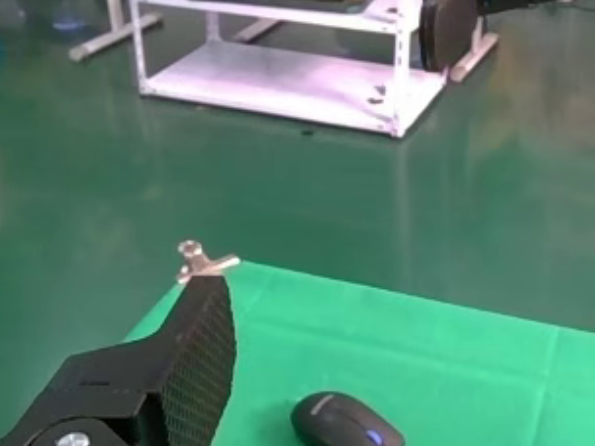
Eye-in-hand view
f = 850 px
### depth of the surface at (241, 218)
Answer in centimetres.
237 centimetres.

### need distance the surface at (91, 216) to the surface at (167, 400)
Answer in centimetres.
235 centimetres.

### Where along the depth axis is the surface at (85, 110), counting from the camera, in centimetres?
297 centimetres.

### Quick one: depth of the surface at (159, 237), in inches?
91 inches.

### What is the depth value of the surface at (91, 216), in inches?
95 inches.

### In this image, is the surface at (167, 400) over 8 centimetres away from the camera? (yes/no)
Yes.

